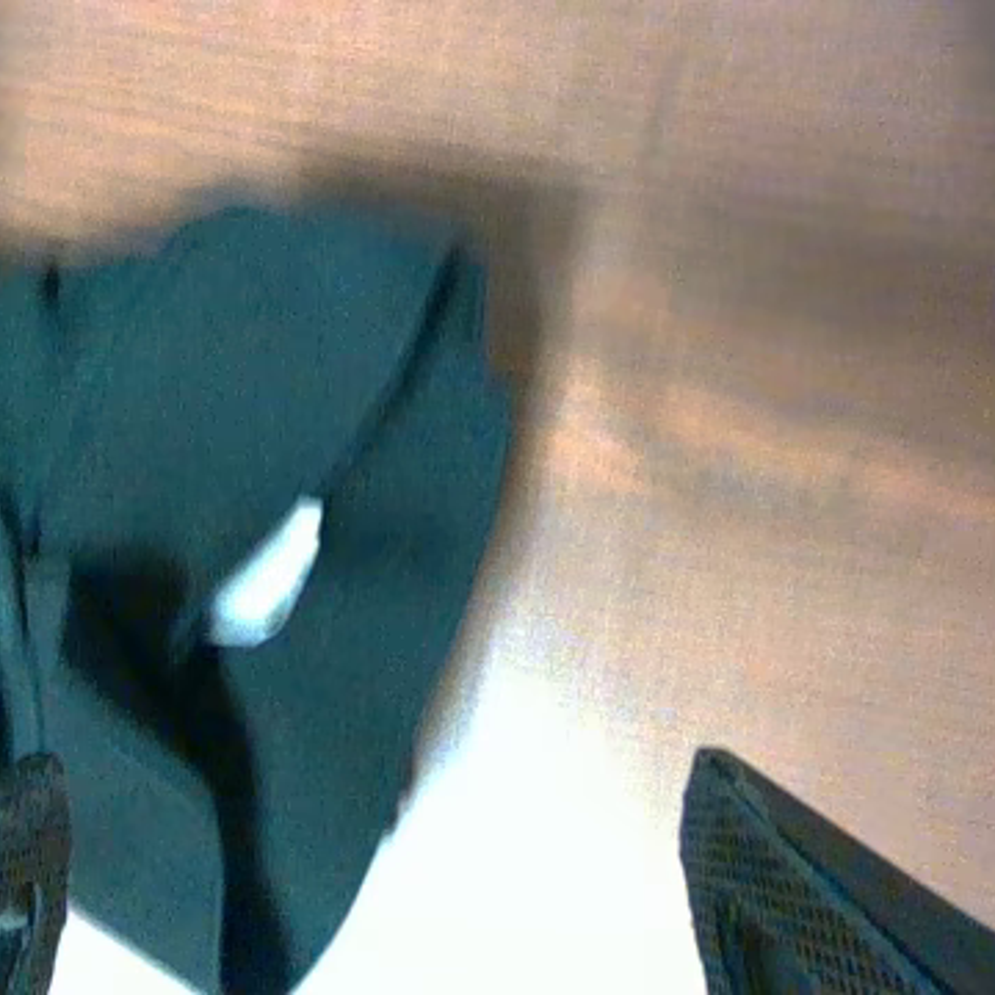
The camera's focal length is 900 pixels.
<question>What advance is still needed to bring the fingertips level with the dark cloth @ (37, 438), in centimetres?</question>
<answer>17.2 centimetres ahead.</answer>
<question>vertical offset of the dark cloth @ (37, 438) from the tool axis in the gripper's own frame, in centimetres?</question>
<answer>It's 2.3 centimetres down.</answer>
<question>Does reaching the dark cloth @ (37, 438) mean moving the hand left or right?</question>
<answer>Left for the dark cloth @ (37, 438).</answer>
